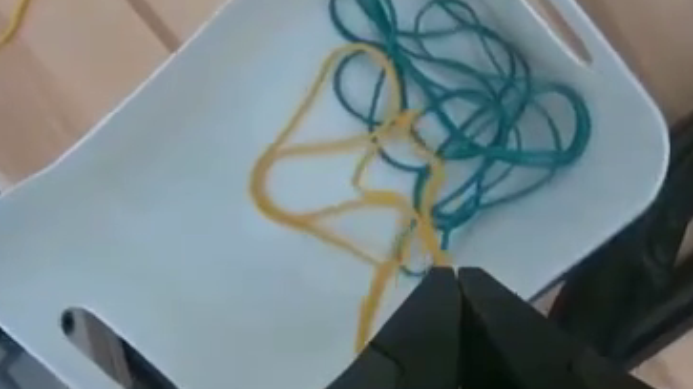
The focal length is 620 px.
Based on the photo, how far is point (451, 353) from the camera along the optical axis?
73 mm

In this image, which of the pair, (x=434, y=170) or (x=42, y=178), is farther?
(x=434, y=170)

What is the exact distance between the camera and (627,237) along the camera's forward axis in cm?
20.9

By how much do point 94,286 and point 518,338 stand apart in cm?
21.9

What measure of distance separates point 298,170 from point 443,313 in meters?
0.191

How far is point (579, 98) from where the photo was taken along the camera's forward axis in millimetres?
235

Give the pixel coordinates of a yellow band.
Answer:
(329,172)

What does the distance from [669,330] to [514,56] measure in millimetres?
139

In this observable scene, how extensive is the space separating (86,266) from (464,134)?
0.166 meters

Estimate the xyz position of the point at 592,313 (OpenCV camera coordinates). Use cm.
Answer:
(8.3, 4.0, 20.2)

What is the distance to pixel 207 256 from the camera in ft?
0.925

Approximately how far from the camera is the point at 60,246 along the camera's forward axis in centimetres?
25.4

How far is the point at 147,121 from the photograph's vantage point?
0.880 ft

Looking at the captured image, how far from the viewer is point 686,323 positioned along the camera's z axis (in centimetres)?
26.2

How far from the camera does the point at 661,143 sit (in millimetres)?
181

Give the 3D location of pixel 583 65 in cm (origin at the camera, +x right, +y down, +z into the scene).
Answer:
(9.0, -4.9, 22.7)

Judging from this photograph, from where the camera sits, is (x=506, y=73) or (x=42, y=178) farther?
(x=506, y=73)

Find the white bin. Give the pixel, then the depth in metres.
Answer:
[111,250], 0.283 metres

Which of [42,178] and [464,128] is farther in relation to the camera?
[464,128]
